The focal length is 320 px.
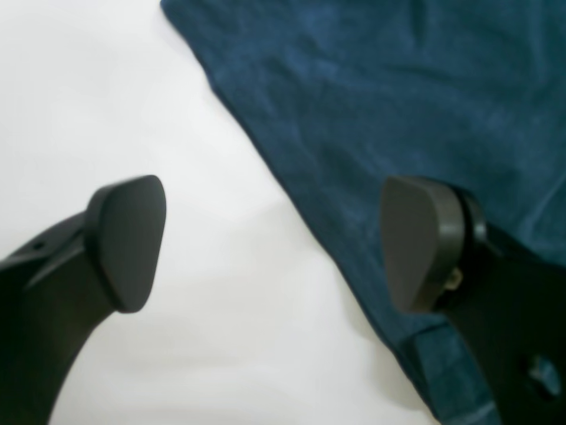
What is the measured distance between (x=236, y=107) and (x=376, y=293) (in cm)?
11.3

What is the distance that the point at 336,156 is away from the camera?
0.145 m

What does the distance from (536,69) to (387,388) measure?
0.534ft

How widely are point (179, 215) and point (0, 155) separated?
0.144 m

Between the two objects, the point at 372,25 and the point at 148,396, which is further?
the point at 148,396

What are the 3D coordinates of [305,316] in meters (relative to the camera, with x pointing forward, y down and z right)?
(0.178, 0.058, 0.013)

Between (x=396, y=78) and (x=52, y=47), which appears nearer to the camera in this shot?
(x=396, y=78)

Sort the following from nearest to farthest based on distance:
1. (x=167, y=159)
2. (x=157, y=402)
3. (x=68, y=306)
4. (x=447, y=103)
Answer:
(x=68, y=306) < (x=447, y=103) < (x=167, y=159) < (x=157, y=402)

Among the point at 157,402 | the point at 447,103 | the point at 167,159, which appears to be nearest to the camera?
the point at 447,103

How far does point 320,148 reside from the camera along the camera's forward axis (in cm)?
14.6

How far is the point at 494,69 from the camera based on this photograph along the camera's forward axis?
11.9 cm

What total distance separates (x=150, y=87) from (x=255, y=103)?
59 mm

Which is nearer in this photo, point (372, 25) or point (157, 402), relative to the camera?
point (372, 25)

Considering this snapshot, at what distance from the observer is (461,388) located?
0.147m

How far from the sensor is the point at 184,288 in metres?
0.203

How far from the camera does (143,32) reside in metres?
0.157

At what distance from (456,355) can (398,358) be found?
2.7 centimetres

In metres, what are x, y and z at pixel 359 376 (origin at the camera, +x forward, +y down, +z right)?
(0.179, 0.092, 0.043)

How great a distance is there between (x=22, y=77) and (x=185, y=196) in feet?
0.412

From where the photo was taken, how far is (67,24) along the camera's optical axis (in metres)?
0.169

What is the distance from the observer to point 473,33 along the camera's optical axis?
119mm

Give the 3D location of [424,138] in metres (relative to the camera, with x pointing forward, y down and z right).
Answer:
(0.132, -0.030, 0.058)

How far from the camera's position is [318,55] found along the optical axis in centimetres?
13.6
